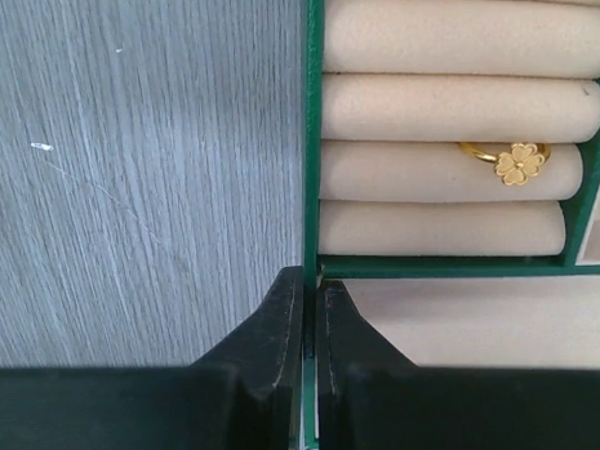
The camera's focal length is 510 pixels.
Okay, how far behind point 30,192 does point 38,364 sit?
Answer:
It's 4.8 cm farther away.
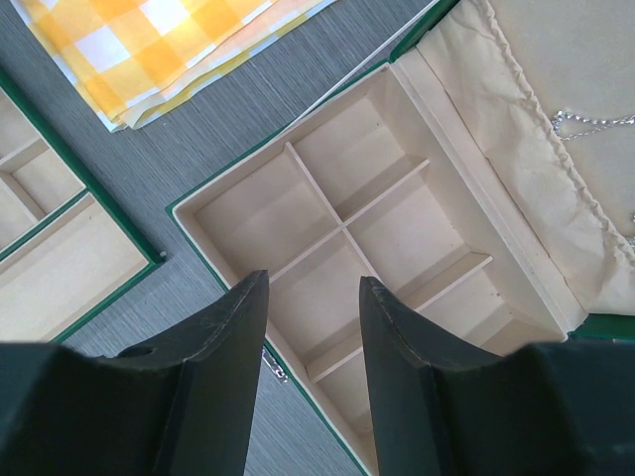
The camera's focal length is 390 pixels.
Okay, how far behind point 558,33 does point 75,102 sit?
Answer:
It's 9.3 cm farther away.
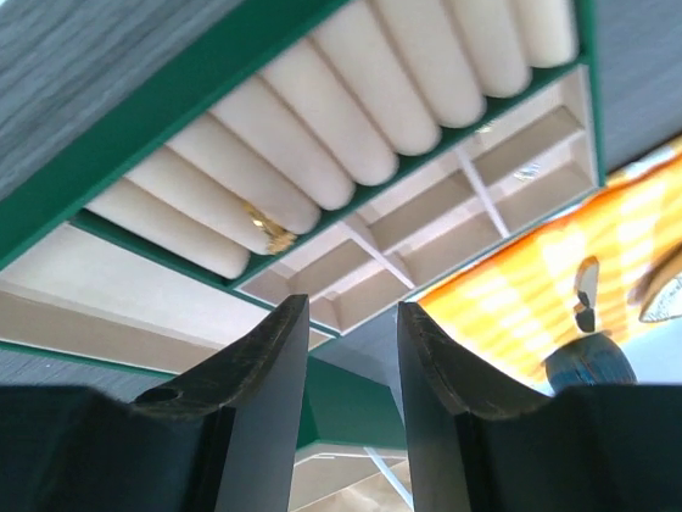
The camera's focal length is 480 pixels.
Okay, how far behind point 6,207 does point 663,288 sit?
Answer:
It's 22.5 cm farther away.
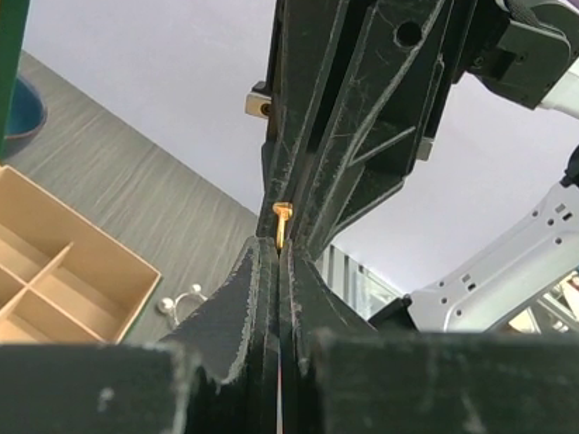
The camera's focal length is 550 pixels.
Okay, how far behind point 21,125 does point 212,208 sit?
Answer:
It's 20.0 cm farther away.
